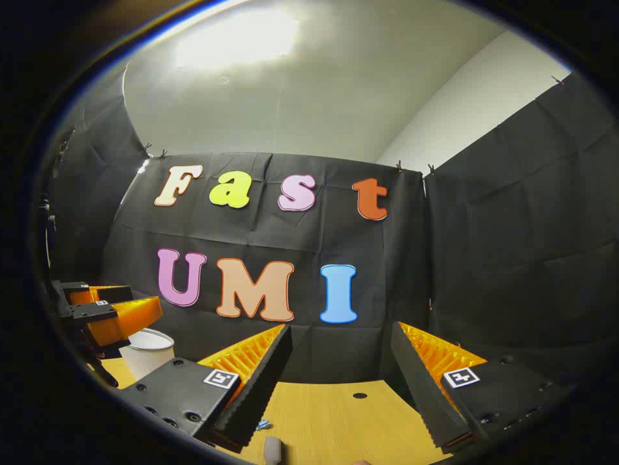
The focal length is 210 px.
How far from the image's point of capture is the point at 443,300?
719mm

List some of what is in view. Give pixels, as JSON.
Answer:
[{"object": "blue scrap", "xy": [264, 424]}, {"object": "white garbage bin", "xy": [147, 351]}]

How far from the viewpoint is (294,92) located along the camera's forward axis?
160.2 cm

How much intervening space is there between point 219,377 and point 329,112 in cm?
225.3

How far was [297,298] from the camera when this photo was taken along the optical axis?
0.77 metres

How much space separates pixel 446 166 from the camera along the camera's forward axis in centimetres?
87.7

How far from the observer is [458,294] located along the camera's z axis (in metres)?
0.66

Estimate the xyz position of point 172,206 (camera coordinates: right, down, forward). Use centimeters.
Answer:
(-70.8, -16.6, 92.1)

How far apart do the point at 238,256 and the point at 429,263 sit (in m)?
0.83

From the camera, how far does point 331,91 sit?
1558 millimetres

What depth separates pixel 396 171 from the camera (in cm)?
99.8

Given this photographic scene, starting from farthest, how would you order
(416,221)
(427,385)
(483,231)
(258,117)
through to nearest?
1. (258,117)
2. (416,221)
3. (483,231)
4. (427,385)

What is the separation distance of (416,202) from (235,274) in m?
0.90

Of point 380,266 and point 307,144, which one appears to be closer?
point 380,266

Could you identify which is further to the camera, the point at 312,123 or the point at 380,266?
the point at 312,123

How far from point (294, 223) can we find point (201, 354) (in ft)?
2.51

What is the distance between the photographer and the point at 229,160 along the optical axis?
1044 millimetres

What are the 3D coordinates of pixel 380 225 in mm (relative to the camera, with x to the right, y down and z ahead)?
(305, -42, 888)
